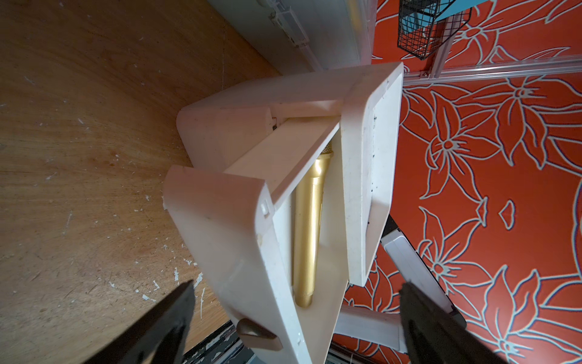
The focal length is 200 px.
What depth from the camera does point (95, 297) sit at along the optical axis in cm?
21.9

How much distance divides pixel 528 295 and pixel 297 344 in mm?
843

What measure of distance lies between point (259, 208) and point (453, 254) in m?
0.840

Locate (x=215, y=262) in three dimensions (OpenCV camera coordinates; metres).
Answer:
(-0.050, 0.052, 0.131)

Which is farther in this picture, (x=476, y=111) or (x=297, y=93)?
(x=476, y=111)

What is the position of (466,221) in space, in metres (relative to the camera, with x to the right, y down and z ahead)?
(0.575, 0.141, 0.678)

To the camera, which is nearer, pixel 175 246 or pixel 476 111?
pixel 175 246

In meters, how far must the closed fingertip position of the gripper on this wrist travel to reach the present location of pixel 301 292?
0.208

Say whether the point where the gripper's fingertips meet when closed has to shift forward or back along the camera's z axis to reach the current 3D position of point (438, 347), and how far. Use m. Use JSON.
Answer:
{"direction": "back", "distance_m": 0.026}

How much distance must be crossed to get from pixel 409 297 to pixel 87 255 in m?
0.292

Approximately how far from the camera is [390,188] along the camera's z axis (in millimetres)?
400

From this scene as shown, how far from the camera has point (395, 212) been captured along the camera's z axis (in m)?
0.776

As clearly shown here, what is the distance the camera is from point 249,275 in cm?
11.9

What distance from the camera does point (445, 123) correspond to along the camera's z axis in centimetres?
73.7

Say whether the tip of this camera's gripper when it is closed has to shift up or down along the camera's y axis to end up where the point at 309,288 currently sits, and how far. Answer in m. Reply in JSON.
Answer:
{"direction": "down", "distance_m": 0.093}

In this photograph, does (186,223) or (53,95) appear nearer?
(186,223)

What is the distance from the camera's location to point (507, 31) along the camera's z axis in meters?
0.546

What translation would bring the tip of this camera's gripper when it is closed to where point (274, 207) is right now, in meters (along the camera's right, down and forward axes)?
(-0.010, -0.035, 0.013)

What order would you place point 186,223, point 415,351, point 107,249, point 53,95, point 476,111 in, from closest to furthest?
point 415,351
point 186,223
point 53,95
point 107,249
point 476,111

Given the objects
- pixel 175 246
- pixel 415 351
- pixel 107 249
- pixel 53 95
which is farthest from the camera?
pixel 175 246

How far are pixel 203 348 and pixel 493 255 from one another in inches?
33.03

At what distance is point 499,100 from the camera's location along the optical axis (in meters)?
0.674

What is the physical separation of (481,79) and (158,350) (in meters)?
1.010

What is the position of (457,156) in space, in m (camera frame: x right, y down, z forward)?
(0.570, -0.063, 0.709)

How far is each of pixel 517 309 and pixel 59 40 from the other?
42.73 inches

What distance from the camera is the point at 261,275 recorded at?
0.112 m

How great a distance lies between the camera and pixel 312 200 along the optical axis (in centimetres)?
24.7
